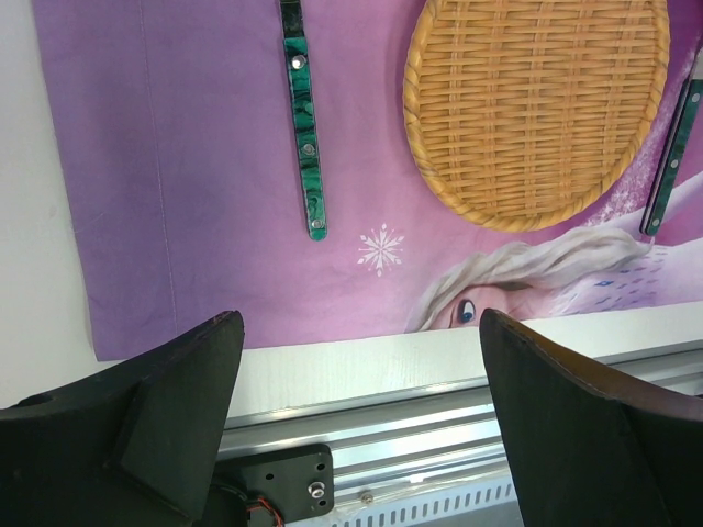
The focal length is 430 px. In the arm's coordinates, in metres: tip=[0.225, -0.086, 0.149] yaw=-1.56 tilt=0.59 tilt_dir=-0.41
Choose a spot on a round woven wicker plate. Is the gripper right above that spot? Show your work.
Round woven wicker plate: at (533, 98)
Spot straight below the gripper: (307, 228)
Offset right in the image: about 0.147 m
Offset up in the image: about 0.075 m
Image right, in the arm's axes = (cos(yaw), sin(yaw)) = (cos(-1.56), sin(-1.56)) = (0.011, -1.000)
Image up, in the arm's axes = (-sin(yaw), cos(yaw)) = (1.000, 0.011)
Move = offset right * image right + offset up * image up = 0.147 * (0.011, -1.000) + 0.075 * (1.000, 0.011) = (0.077, -0.146) m
New position = tip + move = (0.225, -0.086) + (0.077, -0.146) = (0.302, -0.232) m
Distance to move = sqrt(0.077^2 + (-0.146)^2) = 0.165 m
Lined up (within 0.02 m)? 0.165 >= 0.02, so no
